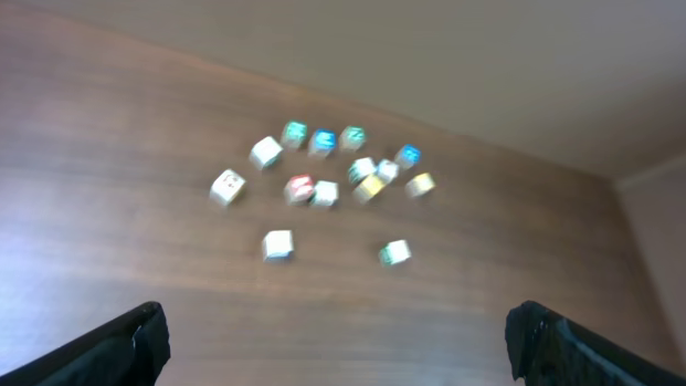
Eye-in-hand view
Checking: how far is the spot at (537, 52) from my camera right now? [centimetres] 59.7 cm.
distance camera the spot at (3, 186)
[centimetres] 42.5 cm.
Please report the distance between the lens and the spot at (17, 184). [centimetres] 43.1 cm.
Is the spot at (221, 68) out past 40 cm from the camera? Yes.
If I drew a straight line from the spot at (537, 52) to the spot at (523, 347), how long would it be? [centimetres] 64.1 cm.
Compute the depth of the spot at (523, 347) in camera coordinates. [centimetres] 9.1 cm.
